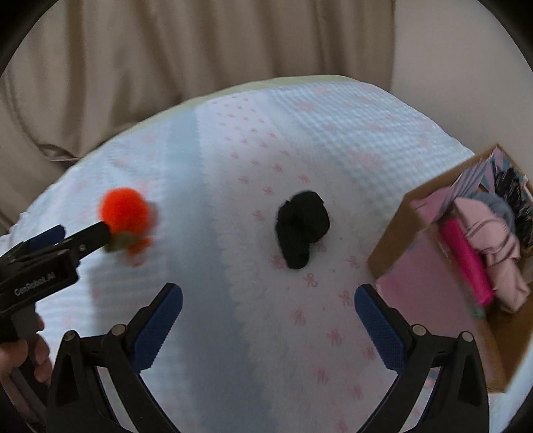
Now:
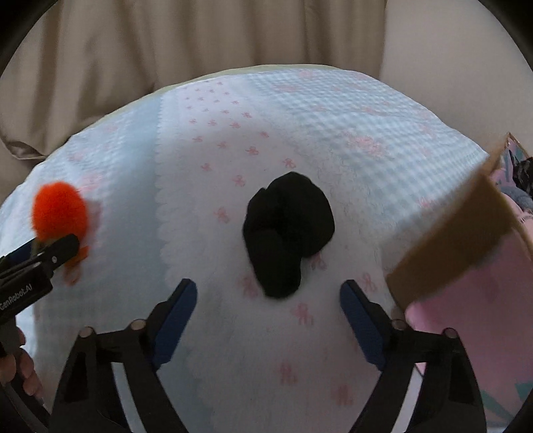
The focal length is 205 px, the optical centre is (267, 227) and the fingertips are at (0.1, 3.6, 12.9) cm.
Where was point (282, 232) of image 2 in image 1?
[298, 228]
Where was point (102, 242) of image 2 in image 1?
[163, 234]
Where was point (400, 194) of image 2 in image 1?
[386, 201]
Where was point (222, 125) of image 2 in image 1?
[253, 143]
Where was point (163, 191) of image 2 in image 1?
[211, 197]
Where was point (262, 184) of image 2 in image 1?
[285, 195]
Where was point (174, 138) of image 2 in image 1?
[214, 153]
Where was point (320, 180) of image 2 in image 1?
[326, 192]
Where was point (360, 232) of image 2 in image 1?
[351, 228]
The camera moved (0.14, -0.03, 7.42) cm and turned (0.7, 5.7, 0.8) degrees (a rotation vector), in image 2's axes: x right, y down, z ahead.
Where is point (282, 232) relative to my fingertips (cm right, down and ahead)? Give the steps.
Match in image 1: (298, 228)
Lens distortion: small
Corrected for the turn = (298, 228) rotated by (-0.7, -5.7, -0.8) degrees = (277, 230)
Disparity in x = 277 − 282 = -5 px, too small to triangulate
Depth by eye ≈ 11.4 cm
Right of the camera = (x − centre x) × depth / focal length = (282 − 267) × 11.4 / 205 = 0.8 cm
Down from the camera = (y − centre y) × depth / focal length = (232 − 227) × 11.4 / 205 = 0.3 cm
Offset = (right, down, depth) − fingertips = (0.8, 0.3, 11.4) − (0.1, 3.6, 12.9) = (0.7, -3.3, -1.5) cm
Between the fingers? no
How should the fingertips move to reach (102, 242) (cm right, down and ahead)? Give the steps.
Match in image 1: (163, 234)
Lens distortion: too large to triangulate
Depth by eye ≈ 14.3 cm
Right of the camera ≈ -15.2 cm
Down from the camera ≈ 1.4 cm
Offset = (right, down, depth) − fingertips = (-15.2, 1.4, 14.3) − (0.1, 3.6, 12.9) = (-15.3, -2.2, 1.4) cm
Between the fingers? no
